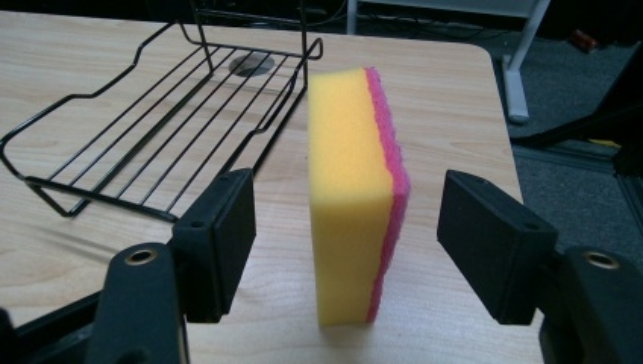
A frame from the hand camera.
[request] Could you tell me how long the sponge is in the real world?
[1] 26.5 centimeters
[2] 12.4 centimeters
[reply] 2
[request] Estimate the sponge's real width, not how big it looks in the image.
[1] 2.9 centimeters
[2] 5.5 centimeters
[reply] 1
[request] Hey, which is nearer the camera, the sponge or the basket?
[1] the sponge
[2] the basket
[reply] 1
